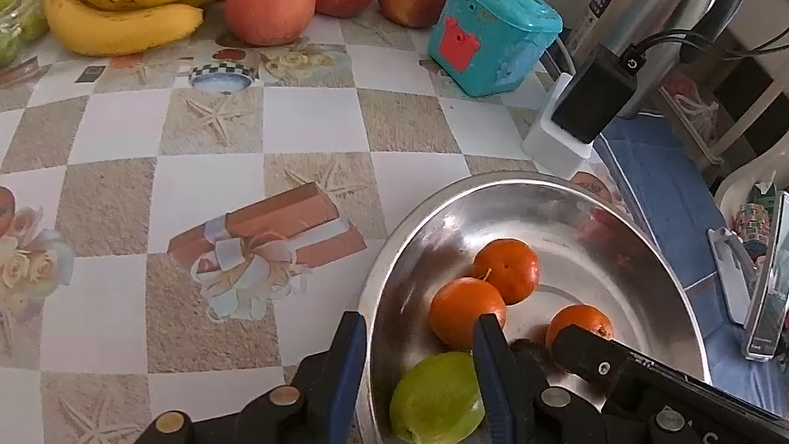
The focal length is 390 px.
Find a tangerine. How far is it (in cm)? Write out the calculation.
Location: (456, 307)
Edges: (434, 332), (497, 290)
Apparent size = √((497 − 434)² + (332 − 290)²) = 76 px
Actual size ≈ 3.5 cm
Distance from the camera = focal length × actual size / apparent size = 390 × 3.5 / 76 = 18.0 cm
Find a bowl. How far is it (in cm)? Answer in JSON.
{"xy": [599, 261], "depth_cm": 24.8}
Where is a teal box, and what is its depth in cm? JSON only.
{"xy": [494, 27], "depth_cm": 25.4}
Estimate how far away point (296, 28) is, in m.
0.259
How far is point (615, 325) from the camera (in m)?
0.231
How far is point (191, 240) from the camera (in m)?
0.176
